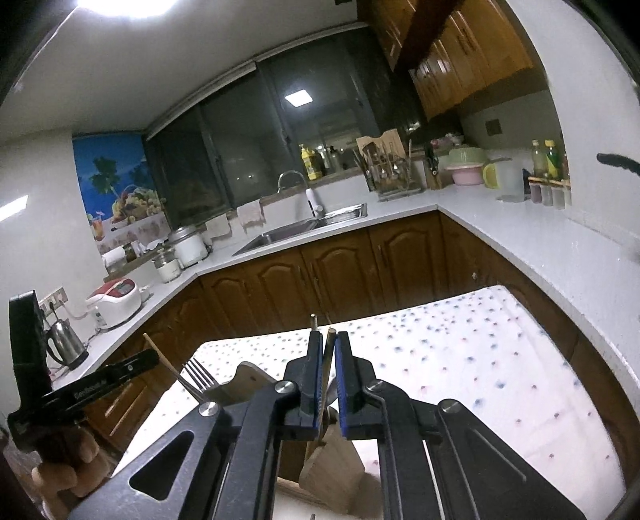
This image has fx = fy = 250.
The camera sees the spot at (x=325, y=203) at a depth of 64 inches.
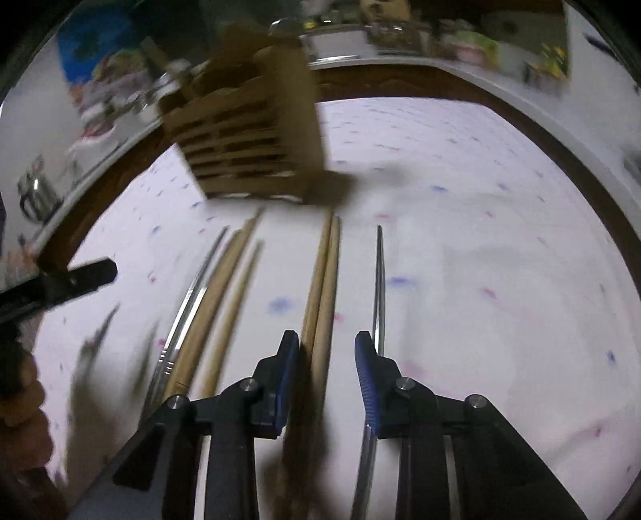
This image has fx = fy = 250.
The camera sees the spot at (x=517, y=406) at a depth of 3 inches.
